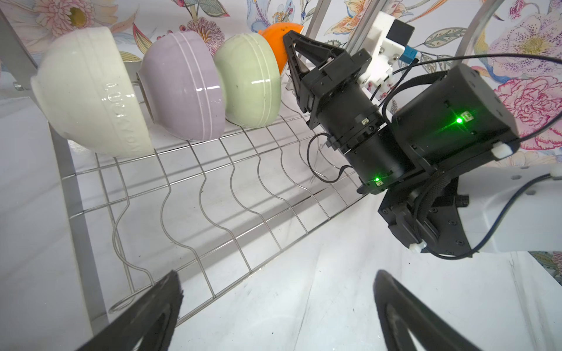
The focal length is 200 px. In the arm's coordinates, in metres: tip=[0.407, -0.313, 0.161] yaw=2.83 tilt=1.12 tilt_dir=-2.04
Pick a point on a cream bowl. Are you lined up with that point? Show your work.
Cream bowl: pixel (91, 91)
Where the gripper would land if it went straight down: (234, 306)
Offset right in the image ≈ -0.140 m
Offset up in the image ≈ 0.122 m
Image right, in the arm's axes = (cos(yaw), sin(yaw)) = (cos(2.83), sin(2.83)) = (-0.952, 0.307)
Image up, in the arm's axes = (-sin(yaw), cos(yaw)) = (-0.307, -0.952)
Move = offset right × image right + offset up × image up = -0.140 × (-0.952, 0.307) + 0.122 × (-0.307, -0.952) = (0.096, -0.159) m
Target = tip + move = (0.407, -0.313) + (0.096, -0.159) = (0.503, -0.472) m
Distance to move = √(0.096² + (-0.159)²) = 0.186 m
Lined up (within 0.02 m)? 0.186 ≥ 0.02, so no
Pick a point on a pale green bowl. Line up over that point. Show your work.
Pale green bowl: pixel (246, 82)
Where the gripper would land if it went straight down: (234, 306)
Offset right in the image ≈ -0.025 m, ignoring height (the point only appears right of the landing spot because of the viewpoint)
Offset up in the image ≈ 0.195 m
Image right, in the arm's axes = (cos(yaw), sin(yaw)) = (cos(2.83), sin(2.83)) = (-0.952, 0.307)
Image up, in the arm's axes = (-sin(yaw), cos(yaw)) = (-0.307, -0.952)
Move = offset right × image right + offset up × image up = -0.025 × (-0.952, 0.307) + 0.195 × (-0.307, -0.952) = (-0.036, -0.193) m
Target = tip + move = (0.407, -0.313) + (-0.036, -0.193) = (0.371, -0.506) m
Distance to move = √((-0.036)² + (-0.193)²) = 0.196 m
Lined up before the move (within 0.02 m)? 0.196 ≥ 0.02, so no
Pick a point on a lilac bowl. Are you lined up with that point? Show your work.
Lilac bowl: pixel (182, 88)
Where the gripper would land if it went straight down: (234, 306)
Offset right in the image ≈ -0.083 m
Offset up in the image ≈ 0.156 m
Image right, in the arm's axes = (cos(yaw), sin(yaw)) = (cos(2.83), sin(2.83)) = (-0.952, 0.307)
Image up, in the arm's axes = (-sin(yaw), cos(yaw)) = (-0.307, -0.952)
Move = offset right × image right + offset up × image up = -0.083 × (-0.952, 0.307) + 0.156 × (-0.307, -0.952) = (0.031, -0.174) m
Target = tip + move = (0.407, -0.313) + (0.031, -0.174) = (0.438, -0.487) m
Distance to move = √(0.031² + (-0.174)²) = 0.177 m
Lined up (within 0.02 m)? 0.177 ≥ 0.02, so no
